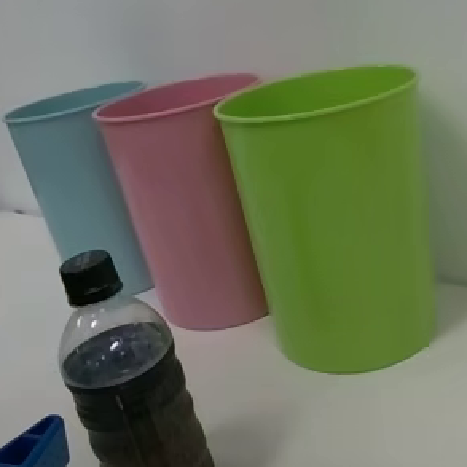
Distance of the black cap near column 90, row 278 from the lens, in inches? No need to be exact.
14
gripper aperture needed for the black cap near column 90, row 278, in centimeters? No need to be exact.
3
